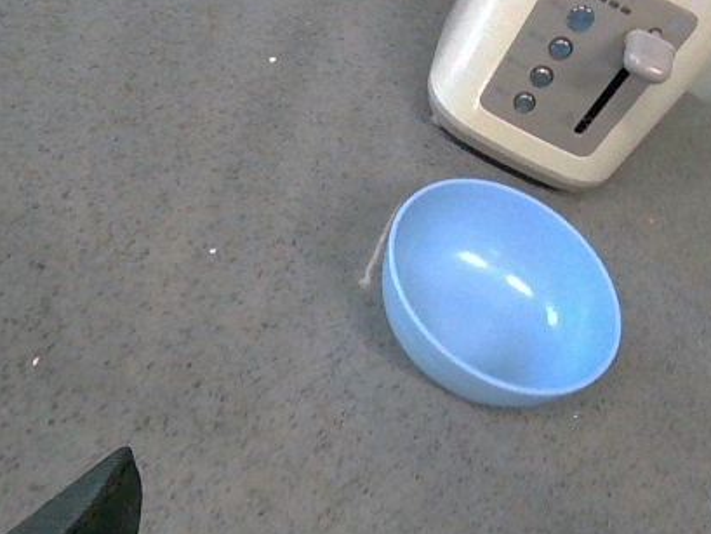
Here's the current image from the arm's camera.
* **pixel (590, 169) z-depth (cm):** 47.5
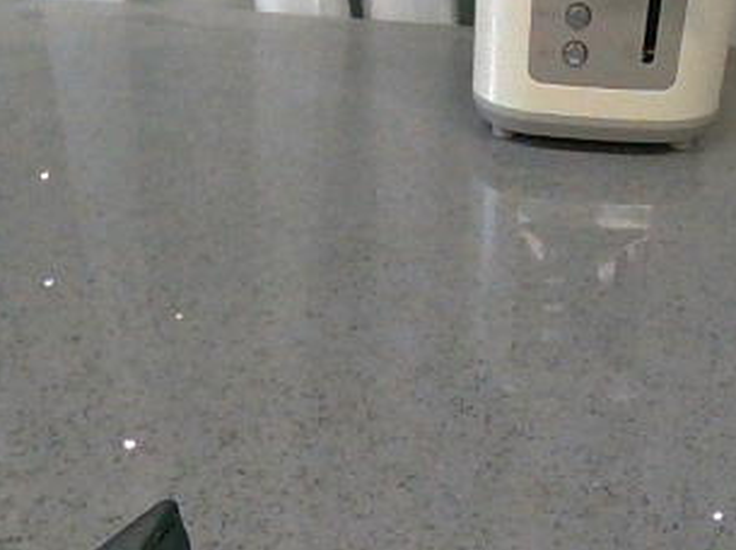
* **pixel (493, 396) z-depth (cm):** 36.0
